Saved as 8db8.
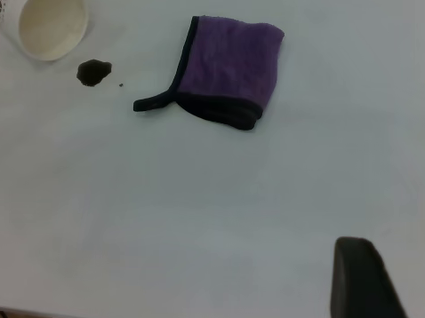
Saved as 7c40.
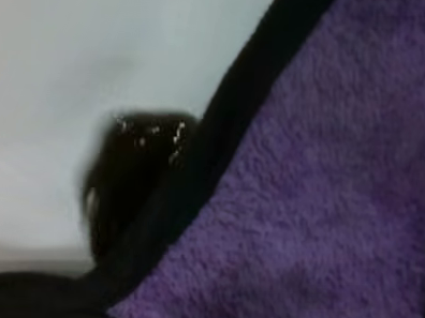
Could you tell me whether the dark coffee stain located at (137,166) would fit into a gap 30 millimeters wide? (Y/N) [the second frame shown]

Y.

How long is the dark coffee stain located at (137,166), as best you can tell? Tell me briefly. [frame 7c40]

It's 32 millimeters long.

